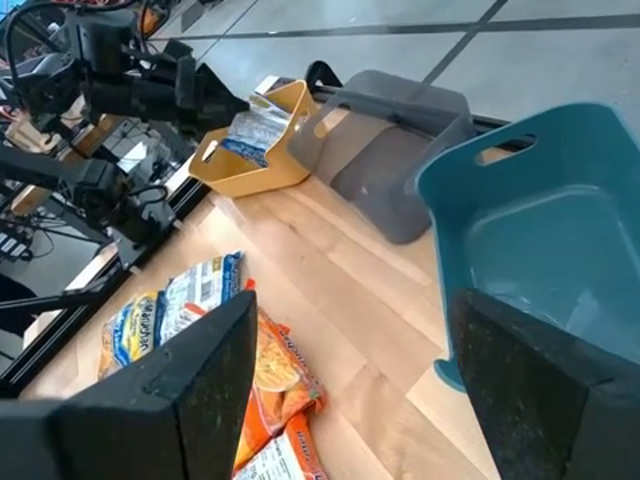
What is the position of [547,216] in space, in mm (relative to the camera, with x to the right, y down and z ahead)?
(189, -19, 364)

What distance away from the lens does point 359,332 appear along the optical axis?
0.404 metres

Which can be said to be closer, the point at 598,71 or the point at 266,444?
the point at 266,444

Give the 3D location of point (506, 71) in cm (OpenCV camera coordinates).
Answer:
(78.1, -70.9, 183.5)

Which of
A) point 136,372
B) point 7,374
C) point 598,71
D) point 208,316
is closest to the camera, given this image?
point 136,372

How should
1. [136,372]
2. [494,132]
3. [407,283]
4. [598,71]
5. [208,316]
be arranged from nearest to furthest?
[136,372], [208,316], [494,132], [407,283], [598,71]

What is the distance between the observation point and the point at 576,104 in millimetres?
318

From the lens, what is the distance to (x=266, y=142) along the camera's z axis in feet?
1.935

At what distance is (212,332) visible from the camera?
0.262ft

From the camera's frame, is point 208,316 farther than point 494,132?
No

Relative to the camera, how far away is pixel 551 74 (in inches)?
66.13

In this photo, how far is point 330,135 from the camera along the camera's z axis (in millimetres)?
548

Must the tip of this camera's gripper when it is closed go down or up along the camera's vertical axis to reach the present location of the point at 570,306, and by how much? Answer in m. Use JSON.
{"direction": "down", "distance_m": 0.028}

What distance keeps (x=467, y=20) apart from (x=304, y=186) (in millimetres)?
2095

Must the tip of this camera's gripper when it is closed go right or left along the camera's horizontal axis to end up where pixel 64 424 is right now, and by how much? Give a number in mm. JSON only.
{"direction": "left", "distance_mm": 29}

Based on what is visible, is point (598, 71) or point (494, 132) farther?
point (598, 71)

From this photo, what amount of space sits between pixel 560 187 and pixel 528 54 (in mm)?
1759

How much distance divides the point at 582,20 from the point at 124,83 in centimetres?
190.8

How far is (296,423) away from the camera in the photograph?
349 mm

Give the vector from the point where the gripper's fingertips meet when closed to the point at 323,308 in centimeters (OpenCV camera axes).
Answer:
(-0.4, 5.2, 33.8)

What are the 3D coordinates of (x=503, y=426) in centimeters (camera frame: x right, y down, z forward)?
(3.4, 3.5, 8.2)

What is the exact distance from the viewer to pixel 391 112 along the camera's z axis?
1.783 ft

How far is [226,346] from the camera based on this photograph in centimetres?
7.8

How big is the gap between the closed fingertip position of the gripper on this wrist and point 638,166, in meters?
0.261

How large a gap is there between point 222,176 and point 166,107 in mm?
158

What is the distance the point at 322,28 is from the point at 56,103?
3.041 metres
